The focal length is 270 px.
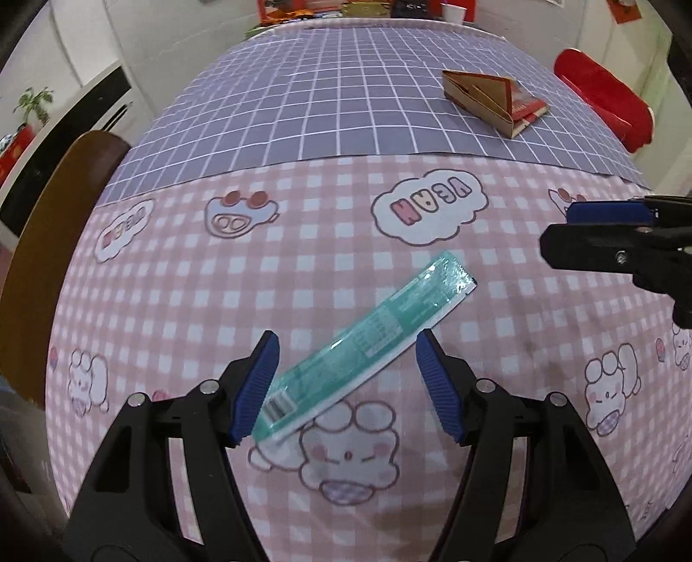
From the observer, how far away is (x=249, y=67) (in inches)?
14.70

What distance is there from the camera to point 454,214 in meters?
0.181

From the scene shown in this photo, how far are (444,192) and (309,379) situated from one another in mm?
162

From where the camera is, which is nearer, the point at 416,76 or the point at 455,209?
the point at 455,209

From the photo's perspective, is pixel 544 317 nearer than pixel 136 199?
Yes

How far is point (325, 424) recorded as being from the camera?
123mm

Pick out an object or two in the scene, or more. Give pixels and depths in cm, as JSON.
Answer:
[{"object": "purple grid cloth", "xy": [325, 108], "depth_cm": 26.0}, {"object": "teal wrapper", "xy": [368, 341], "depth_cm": 14.0}]

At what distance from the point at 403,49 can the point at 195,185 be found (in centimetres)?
44.1

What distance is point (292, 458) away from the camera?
0.375 feet

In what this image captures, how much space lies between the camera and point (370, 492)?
0.337 ft

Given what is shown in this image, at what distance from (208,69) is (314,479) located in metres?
0.701

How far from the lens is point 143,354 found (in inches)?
5.65

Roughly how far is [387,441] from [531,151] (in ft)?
0.963

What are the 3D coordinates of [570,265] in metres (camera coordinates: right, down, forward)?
(0.089, 0.000, 0.079)

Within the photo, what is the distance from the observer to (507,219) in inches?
6.92

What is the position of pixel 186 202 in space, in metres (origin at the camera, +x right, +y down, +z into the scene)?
(-0.148, -0.059, 0.208)

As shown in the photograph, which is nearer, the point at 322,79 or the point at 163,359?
the point at 163,359

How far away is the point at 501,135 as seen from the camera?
0.227 metres
